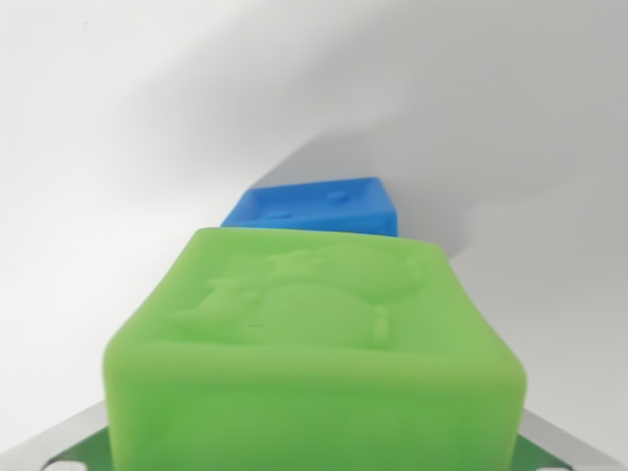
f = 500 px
Query: Is the spot at 130,36 less than 80 mm away from where the picture was taken?
Result: No.
Query: Along the viewing direction, how far away is the spot at 397,27? Use mm. A rough figure will do. Tell me briefly.
Result: Approximately 179 mm.
Query: From the camera's point of view, which is nearer: the spot at 392,217 or the spot at 92,40? Tell me briefly.
Result: The spot at 392,217 is nearer.
Query: From the camera, how far is the spot at 382,142? Use mm. A rough figure will do. Tell me briefly.
Result: It's roughly 190 mm from the lens.
Query: What's the camera's distance to the spot at 167,260? Use mm. A rough figure will do. Tell me briefly.
Result: Roughly 203 mm from the viewpoint.
Query: What distance is the spot at 412,18 from the camera at? Use mm. A rough figure will do. Tell me briefly.
Result: It's roughly 178 mm from the lens.
